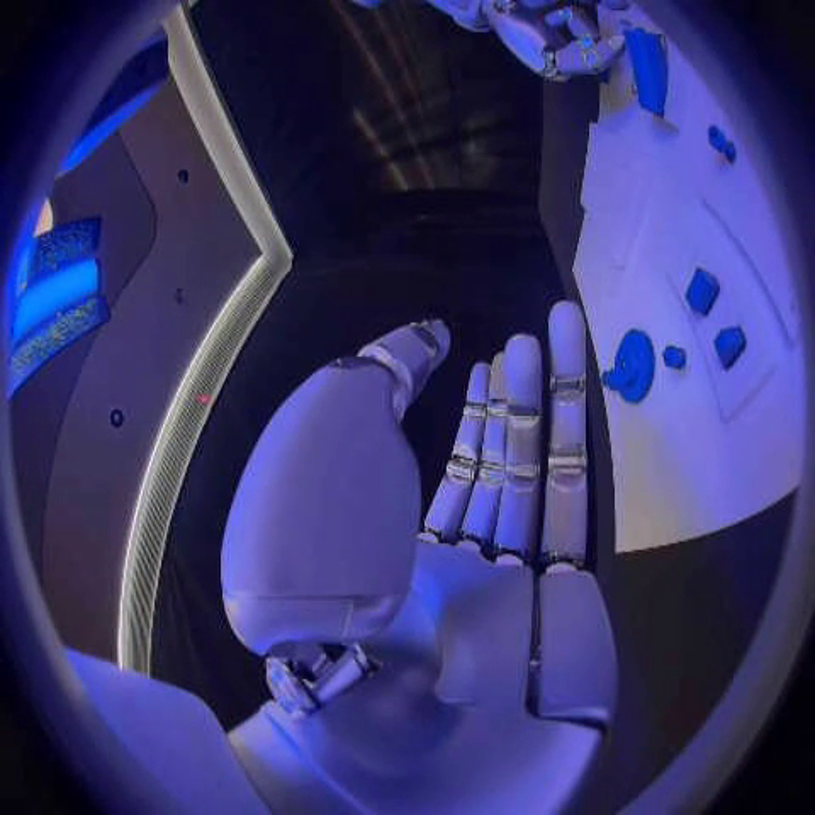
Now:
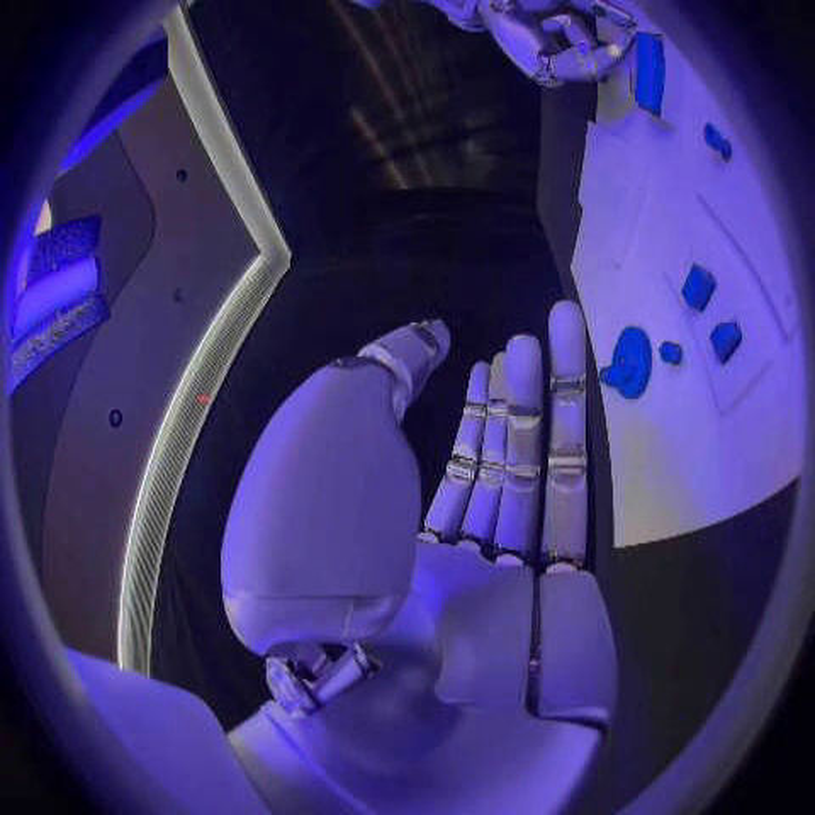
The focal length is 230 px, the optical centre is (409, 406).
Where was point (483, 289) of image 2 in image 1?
[484, 290]
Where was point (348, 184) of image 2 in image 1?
[350, 185]
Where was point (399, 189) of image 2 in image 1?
[401, 190]
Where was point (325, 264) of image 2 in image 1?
[326, 264]
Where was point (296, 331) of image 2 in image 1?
[297, 332]
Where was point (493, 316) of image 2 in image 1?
[494, 317]
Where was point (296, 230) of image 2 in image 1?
[297, 230]
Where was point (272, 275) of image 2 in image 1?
[273, 276]
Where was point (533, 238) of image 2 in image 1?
[535, 239]
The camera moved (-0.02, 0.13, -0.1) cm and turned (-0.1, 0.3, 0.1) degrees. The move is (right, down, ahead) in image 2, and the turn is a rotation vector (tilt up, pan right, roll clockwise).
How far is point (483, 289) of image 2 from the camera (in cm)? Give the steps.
Match in image 1: (484, 290)
Lens distortion: too large to triangulate
Estimated depth ≈ 78.1 cm
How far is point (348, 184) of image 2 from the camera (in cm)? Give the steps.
Match in image 1: (350, 185)
Lens distortion: too large to triangulate
Estimated depth ≈ 99.4 cm
